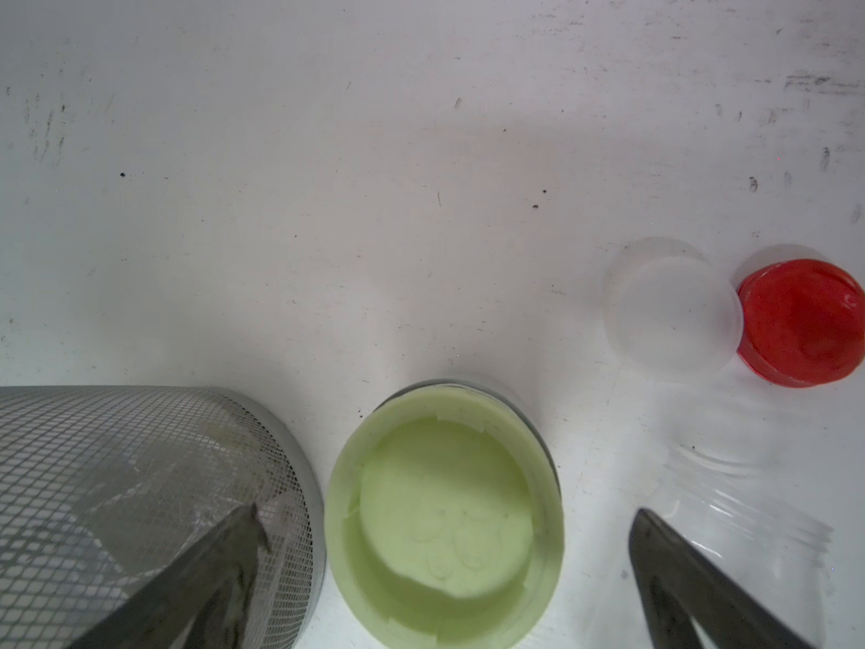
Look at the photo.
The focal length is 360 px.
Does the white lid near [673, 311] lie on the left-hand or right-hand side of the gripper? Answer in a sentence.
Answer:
Relative to my fingers, the white lid near [673, 311] is on my right.
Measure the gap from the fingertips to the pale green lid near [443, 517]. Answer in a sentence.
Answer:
The distance separating the pale green lid near [443, 517] from the fingertips is 1.2 inches.
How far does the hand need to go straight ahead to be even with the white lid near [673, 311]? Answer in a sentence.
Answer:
Only counting the approach direction, the white lid near [673, 311] is forward of the fingertip plane by 5.1 inches.
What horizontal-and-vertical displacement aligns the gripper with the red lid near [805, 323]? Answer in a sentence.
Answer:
The lateral and vertical move bringing the gripper in line with the red lid near [805, 323] is 7.6 inches right and 0.0 inches up.
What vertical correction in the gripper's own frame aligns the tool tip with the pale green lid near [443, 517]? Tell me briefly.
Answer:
It's 0.9 inches down.
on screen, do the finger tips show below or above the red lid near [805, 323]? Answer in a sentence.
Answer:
The finger tips appear below the red lid near [805, 323] in the 2D image.
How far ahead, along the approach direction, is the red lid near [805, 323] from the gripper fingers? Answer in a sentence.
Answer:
To be level with the red lid near [805, 323], the gripper must still advance 4.4 inches.
